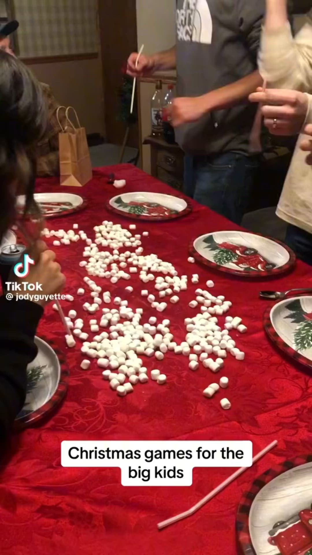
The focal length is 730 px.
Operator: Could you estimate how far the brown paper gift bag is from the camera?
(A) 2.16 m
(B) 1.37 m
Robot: (A) 2.16 m
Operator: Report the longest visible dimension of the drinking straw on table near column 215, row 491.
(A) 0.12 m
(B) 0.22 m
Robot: (B) 0.22 m
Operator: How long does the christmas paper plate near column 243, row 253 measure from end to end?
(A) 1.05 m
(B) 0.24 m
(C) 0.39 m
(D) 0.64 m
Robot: (B) 0.24 m
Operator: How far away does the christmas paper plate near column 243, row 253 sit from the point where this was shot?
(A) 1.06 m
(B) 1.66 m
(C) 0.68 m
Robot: (B) 1.66 m
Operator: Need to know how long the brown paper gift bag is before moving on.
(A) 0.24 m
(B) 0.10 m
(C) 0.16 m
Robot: (A) 0.24 m
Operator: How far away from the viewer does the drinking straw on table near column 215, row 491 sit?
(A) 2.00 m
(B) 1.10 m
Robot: (B) 1.10 m
